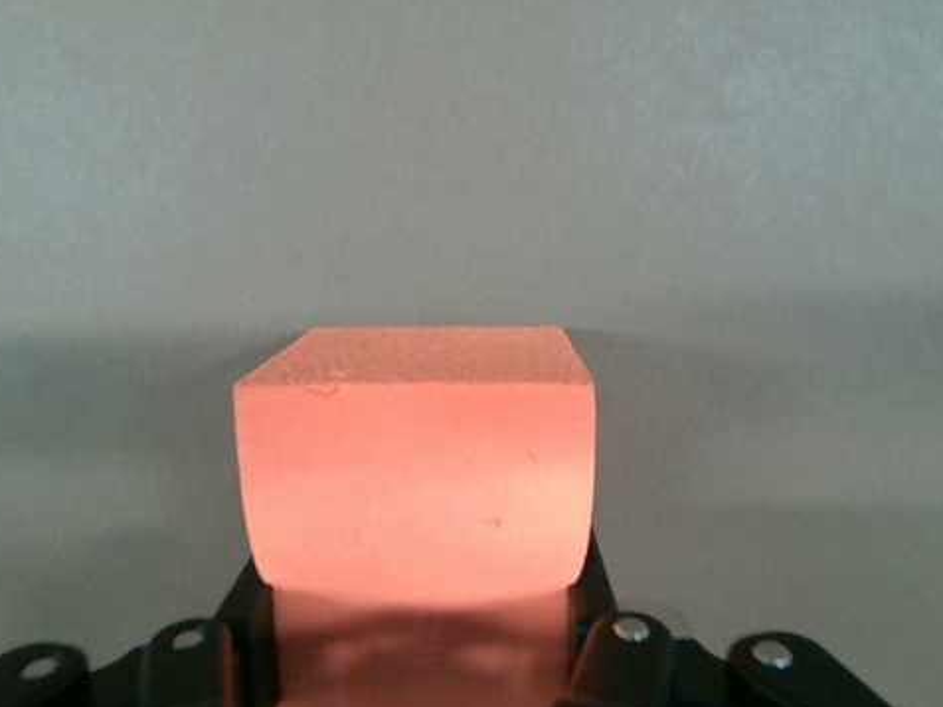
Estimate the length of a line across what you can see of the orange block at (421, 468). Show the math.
Physical span ~ 5.8 cm
Edges: (240, 468), (594, 468)
Apparent span = 594 - 240 = 354 px
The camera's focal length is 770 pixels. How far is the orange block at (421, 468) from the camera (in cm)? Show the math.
Distance from the camera = focal length * physical span / apparent span = 770 * 5.8 / 354 = 12.6 cm
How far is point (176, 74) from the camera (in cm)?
19.5
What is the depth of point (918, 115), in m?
0.195
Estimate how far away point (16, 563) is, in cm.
20.2
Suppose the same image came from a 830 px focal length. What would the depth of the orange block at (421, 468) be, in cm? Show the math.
Distance from the camera = focal length * physical span / apparent span = 830 * 5.8 / 354 = 13.6 cm
